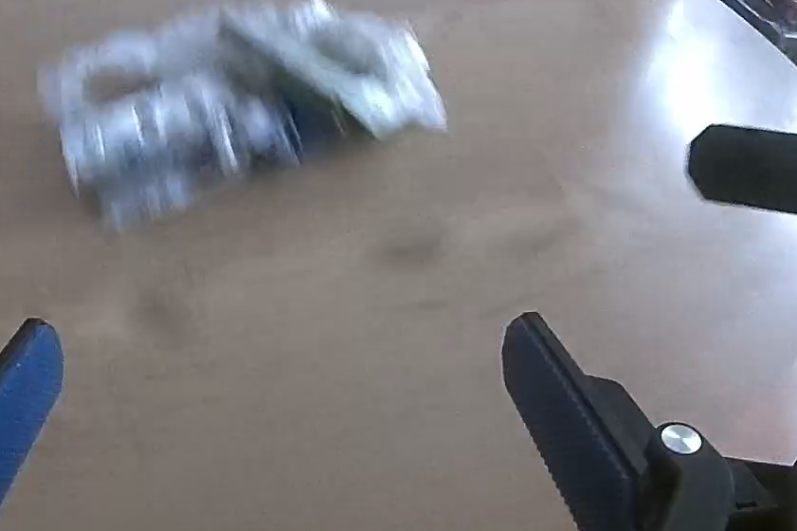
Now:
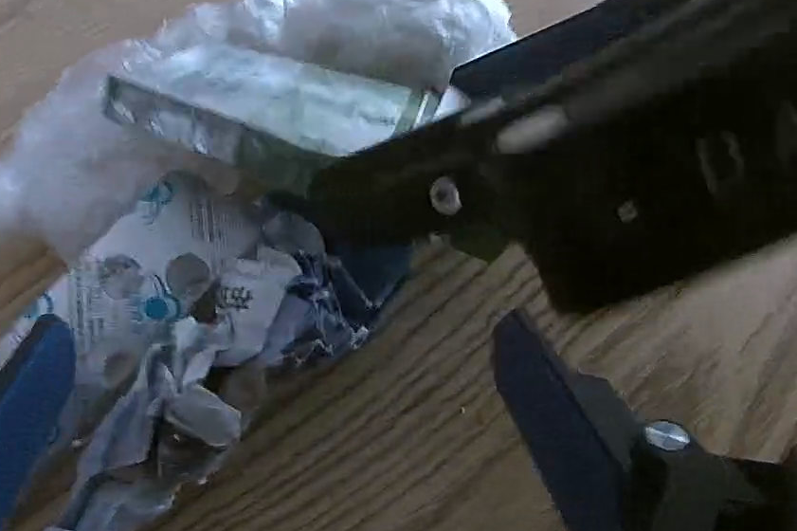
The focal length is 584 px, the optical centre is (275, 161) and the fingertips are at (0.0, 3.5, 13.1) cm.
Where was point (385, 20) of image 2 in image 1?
[359, 44]
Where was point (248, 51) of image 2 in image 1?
[286, 33]
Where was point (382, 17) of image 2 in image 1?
[358, 42]
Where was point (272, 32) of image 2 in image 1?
[301, 30]
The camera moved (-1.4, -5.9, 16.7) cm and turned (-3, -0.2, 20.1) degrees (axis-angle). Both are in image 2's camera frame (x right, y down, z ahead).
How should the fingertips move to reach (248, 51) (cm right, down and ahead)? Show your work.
Match in image 1: (286, 33)
Lens distortion: small
Without the rotation = (286, 33) rotated by (3, 0.2, -20.1) degrees = (238, 5)
Shift in y = 5 − 51 = -46 px
Pixels from centre = 5 − 161 = -156 px
Depth = (focal length × move down − pixels from centre × move ahead) / shift = (584 × (-5.9) − (-156) × 16.7) / (-46) = (-3445.6 − (-2605.2)) / (-46) = -840.4 / (-46) = 18.3 cm
Right of the camera = (x − centre x) × depth / focal length = (248 − 275) × 18.3 / 584 = -0.8 cm
Down from the camera = (y − centre y) × depth / focal length = (51 − 161) × 18.3 / 584 = -3.4 cm
Offset = (right, down, depth) − fingertips = (-0.8, -3.4, 18.3) − (0.0, 3.5, 13.1) = (-0.8, -6.9, 5.2) cm
Would closing now pinch that exact spot? no
